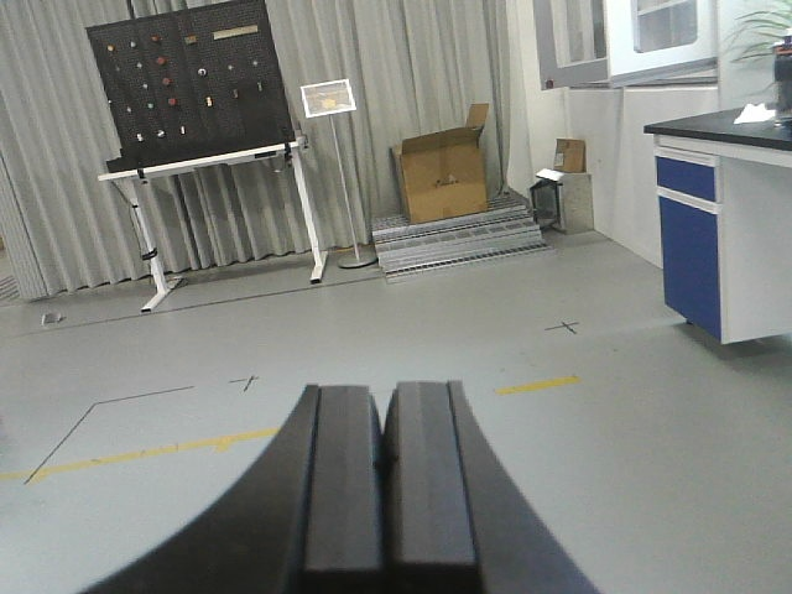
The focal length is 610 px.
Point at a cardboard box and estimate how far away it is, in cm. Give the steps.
Pixel: (441, 163)
Opposite edges: (441, 131), (456, 215)
Size in the image = sqrt((456 - 441)**2 + (215 - 131)**2) = 85 px
Real size ~ 53.2 cm
Distance = focal length * real size / size in the image = 610 * 53.2 / 85 = 381.8 cm
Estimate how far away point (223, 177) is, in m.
4.182
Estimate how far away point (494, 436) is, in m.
1.818
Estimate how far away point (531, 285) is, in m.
3.013
